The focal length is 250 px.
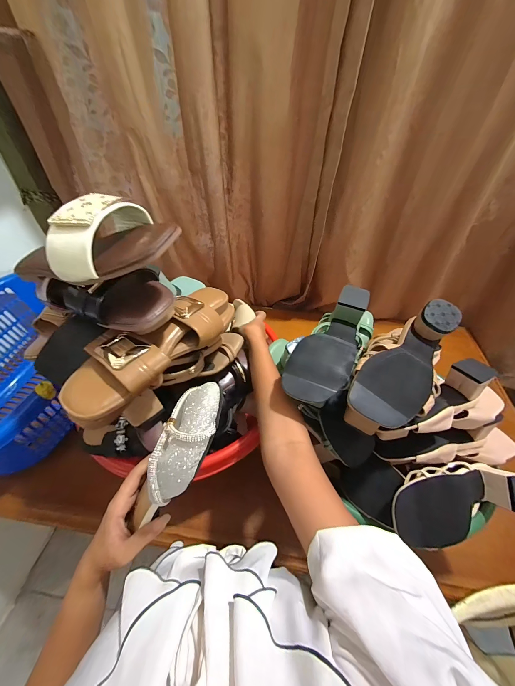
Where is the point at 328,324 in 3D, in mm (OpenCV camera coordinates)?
(125, -33, 442)

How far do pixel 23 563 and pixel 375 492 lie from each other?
4.939ft

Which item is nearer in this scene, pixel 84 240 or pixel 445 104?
pixel 84 240

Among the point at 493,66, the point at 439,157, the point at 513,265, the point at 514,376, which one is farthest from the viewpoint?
the point at 514,376

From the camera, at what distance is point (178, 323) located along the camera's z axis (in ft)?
1.122

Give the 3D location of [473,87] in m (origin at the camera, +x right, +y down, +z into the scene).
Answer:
(0.407, -0.482, 0.476)

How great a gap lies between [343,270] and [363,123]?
35.3cm

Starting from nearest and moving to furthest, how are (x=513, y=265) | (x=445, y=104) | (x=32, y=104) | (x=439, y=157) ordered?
1. (x=445, y=104)
2. (x=439, y=157)
3. (x=32, y=104)
4. (x=513, y=265)

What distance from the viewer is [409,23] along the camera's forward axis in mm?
415

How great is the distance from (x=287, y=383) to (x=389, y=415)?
13.0 cm

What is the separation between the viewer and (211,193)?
2.247 feet

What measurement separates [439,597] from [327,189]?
712 mm

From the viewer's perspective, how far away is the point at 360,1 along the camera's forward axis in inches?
16.01

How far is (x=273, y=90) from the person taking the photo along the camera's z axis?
52.0 centimetres

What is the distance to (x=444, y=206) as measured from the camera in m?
0.645

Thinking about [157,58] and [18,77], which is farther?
[18,77]

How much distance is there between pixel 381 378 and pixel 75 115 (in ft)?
2.967

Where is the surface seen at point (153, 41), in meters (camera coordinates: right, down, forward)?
(-0.214, -0.620, 0.518)

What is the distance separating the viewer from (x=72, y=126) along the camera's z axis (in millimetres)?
637

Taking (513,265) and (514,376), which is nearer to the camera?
(513,265)

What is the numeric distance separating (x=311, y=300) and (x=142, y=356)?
0.828 meters

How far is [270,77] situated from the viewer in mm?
502

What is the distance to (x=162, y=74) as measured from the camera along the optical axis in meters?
0.560
